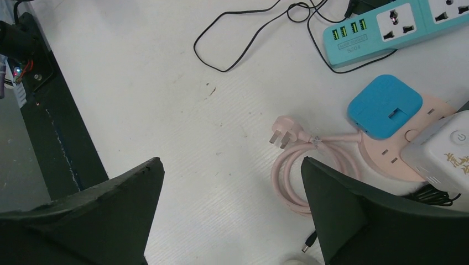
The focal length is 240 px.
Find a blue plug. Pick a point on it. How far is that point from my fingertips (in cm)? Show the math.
Where the fingertips would meet: pixel (232, 163), depth: about 14.9 cm
Blue plug: pixel (385, 105), depth: about 26.1 cm
Ahead = object depth - fingertip depth = 26.1 - 14.9 = 11.2 cm
Right of the fingertips: about 16.7 cm
Down from the fingertips: about -5.0 cm
Straight-line distance = sqrt(ahead^2 + right^2 + down^2) = sqrt(11.2^2 + 16.7^2 + (-5.0)^2) = 20.7 cm
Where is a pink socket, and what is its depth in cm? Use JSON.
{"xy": [387, 155], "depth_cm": 26.8}
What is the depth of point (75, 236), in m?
0.07
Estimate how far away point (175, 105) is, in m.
0.39
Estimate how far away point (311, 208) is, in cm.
13.3
